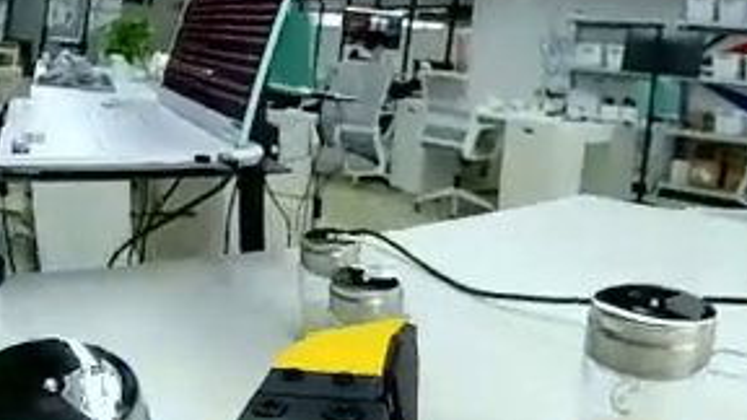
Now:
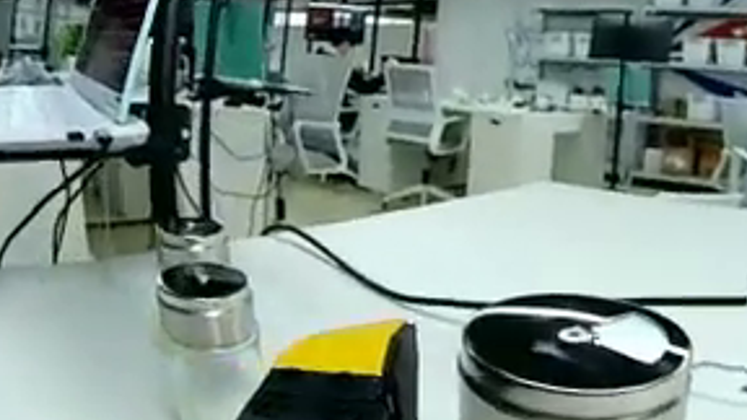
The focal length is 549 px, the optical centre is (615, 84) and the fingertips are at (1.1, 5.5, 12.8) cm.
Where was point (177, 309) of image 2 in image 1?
[348, 299]
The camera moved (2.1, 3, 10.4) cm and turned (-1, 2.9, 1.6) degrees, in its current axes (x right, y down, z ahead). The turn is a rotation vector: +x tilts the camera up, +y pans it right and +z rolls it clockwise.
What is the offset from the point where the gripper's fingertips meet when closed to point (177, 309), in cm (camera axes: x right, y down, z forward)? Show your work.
In image 1: (348, 299)
Lens distortion: too large to triangulate
Depth by eye ≈ 15.0 cm
Right of the camera ≈ -17.3 cm
Down from the camera ≈ 8.9 cm
Offset = (right, down, depth) − fingertips = (-17.3, 8.9, 15.0) − (1.1, 5.5, 12.8) = (-18.4, 3.4, 2.2) cm
Between the fingers? no
